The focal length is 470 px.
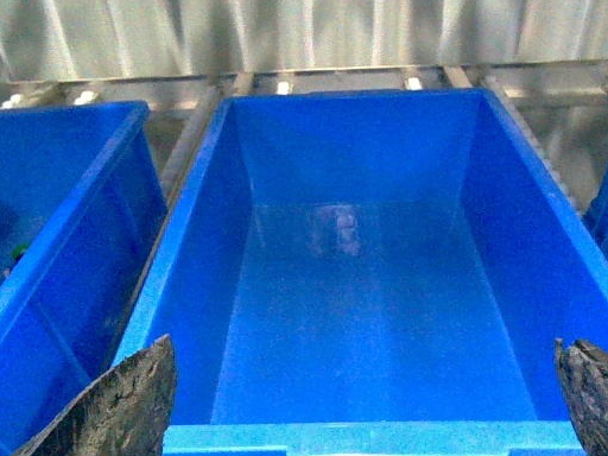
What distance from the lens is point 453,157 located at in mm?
684

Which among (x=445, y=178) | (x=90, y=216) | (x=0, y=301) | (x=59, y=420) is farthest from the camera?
(x=445, y=178)

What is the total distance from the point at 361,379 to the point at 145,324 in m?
0.244

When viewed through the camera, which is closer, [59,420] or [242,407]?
[59,420]

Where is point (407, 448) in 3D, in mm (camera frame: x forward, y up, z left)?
(240, -116, -55)

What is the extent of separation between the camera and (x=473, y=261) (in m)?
0.612

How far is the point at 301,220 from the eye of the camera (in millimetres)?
710

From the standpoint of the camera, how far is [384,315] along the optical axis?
0.551 meters

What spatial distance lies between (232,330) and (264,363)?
63mm

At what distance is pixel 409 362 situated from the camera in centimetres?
49.0

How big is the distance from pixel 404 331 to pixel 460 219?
236 mm

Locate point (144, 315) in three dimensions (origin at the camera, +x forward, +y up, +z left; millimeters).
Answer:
(338, -62, 113)

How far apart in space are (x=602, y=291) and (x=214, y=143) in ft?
1.404

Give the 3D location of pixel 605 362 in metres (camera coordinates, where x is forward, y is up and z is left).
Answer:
(0.084, -0.025, -0.056)

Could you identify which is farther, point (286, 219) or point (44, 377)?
point (286, 219)

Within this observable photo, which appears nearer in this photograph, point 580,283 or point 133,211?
point 580,283

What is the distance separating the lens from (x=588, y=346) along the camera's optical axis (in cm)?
8.7

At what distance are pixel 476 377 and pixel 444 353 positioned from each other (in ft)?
0.139

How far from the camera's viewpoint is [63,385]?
1.331 ft

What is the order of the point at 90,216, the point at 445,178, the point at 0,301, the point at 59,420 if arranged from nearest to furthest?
the point at 59,420, the point at 0,301, the point at 90,216, the point at 445,178

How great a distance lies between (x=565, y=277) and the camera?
1.241ft

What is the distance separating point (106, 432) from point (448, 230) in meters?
0.640

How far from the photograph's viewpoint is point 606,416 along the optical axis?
0.262ft
